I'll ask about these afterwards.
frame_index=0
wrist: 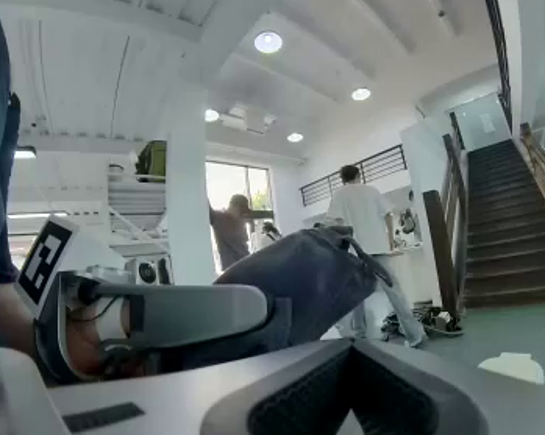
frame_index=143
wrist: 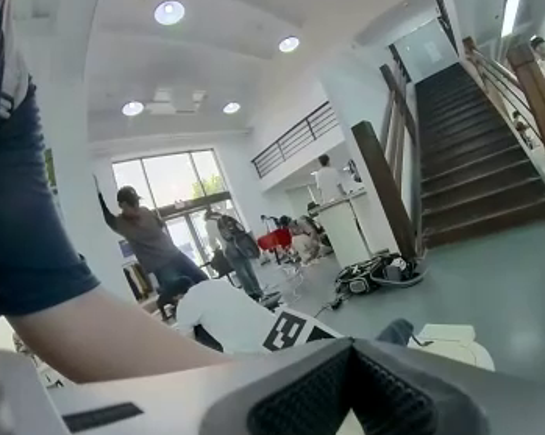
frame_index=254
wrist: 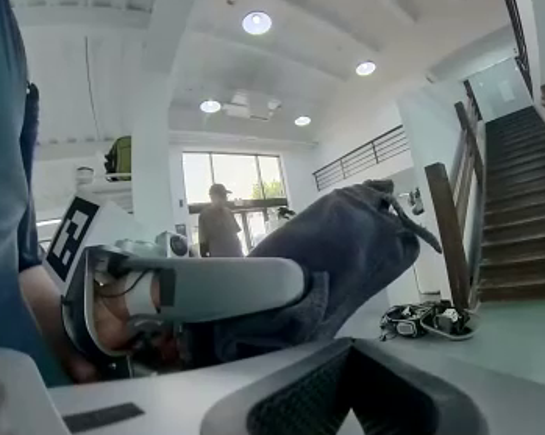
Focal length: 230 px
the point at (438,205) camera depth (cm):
161
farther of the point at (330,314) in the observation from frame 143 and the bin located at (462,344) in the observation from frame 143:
point at (330,314) in the observation from frame 143
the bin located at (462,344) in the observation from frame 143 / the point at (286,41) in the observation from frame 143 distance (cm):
675
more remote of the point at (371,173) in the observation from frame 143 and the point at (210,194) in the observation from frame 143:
point at (210,194) in the observation from frame 143
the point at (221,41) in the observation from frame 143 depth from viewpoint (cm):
543
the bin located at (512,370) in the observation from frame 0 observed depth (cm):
38
